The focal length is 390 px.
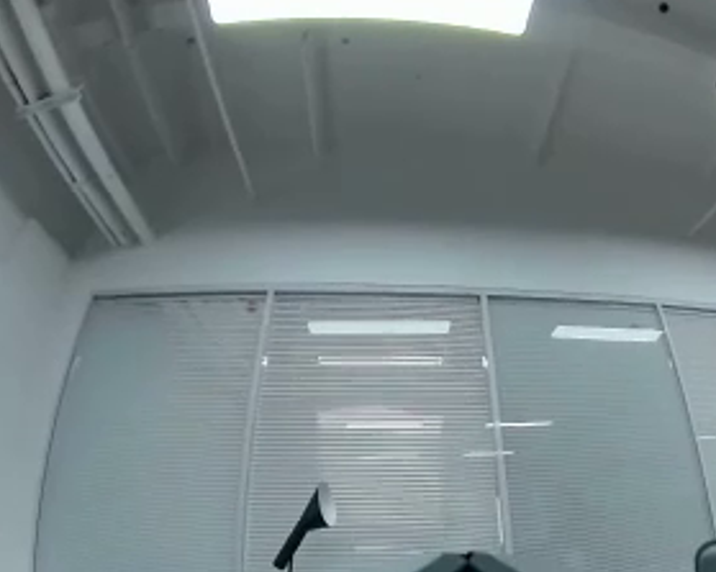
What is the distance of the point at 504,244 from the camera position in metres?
2.080

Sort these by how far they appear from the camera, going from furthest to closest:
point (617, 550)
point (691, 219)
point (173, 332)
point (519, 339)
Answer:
point (691, 219) > point (173, 332) > point (519, 339) > point (617, 550)

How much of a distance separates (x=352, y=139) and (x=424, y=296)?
1326 millimetres

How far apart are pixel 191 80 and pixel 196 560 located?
2514 mm

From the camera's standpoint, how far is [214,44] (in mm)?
2188

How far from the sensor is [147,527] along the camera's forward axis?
55.17 inches

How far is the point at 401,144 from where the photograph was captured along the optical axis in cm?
261.7

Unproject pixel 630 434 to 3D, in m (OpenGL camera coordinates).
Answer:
(1.236, -0.657, -1.392)

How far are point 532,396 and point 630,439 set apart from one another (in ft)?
1.731

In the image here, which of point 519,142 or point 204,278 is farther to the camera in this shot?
point 519,142

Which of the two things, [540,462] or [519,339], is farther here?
[519,339]

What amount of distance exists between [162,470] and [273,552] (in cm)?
60.4

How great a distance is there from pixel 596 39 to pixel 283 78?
1814 millimetres

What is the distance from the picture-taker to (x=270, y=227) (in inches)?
88.80

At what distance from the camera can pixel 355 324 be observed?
1.865 m

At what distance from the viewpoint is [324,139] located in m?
2.671

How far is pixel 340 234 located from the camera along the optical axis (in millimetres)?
2183

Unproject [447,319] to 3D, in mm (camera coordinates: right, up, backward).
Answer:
(429, -155, -1841)

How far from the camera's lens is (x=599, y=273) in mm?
1937

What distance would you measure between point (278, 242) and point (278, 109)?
0.940 meters

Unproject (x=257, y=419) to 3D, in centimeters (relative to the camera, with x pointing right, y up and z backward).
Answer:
(-44.8, -55.7, -163.4)

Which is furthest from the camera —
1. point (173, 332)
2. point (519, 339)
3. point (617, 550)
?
point (173, 332)

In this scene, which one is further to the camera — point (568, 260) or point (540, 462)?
point (568, 260)
